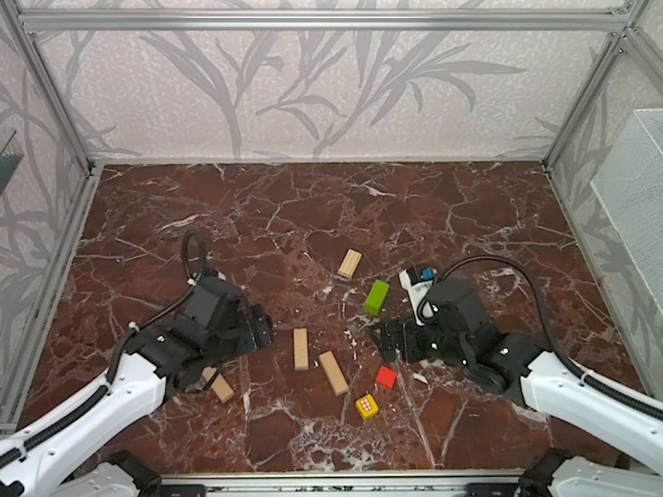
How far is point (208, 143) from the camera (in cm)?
124.2
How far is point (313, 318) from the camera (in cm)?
96.9
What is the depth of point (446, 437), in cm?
82.7
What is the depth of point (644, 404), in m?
0.488
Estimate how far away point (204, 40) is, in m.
1.029
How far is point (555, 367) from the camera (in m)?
0.569
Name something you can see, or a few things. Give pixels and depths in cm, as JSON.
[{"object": "green block", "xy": [376, 295], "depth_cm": 97.8}, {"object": "yellow dice cube", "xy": [367, 406], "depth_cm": 84.0}, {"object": "grooved wood block", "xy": [352, 257], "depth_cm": 104.6}, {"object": "red cube", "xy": [386, 377], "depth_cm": 88.7}]
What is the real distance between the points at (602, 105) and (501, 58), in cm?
25.5
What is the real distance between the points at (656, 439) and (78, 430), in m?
0.551
